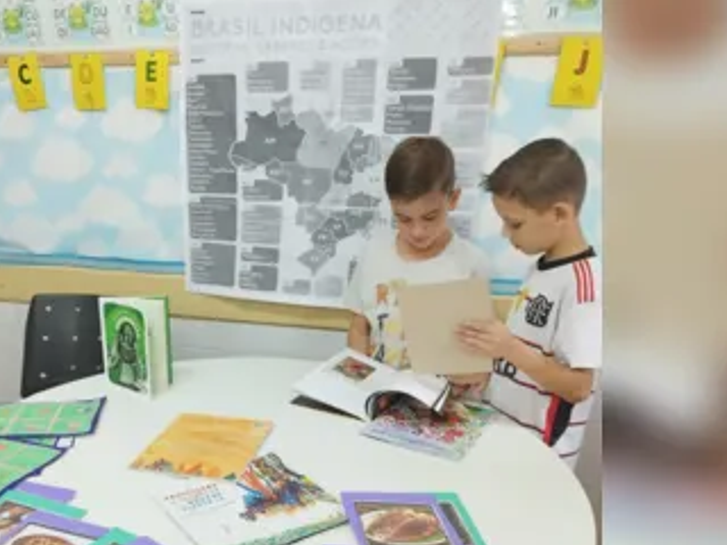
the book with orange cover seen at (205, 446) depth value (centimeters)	199
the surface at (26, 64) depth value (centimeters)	289
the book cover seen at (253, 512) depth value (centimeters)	169
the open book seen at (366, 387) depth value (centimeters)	225
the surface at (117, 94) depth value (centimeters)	286
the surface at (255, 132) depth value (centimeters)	280
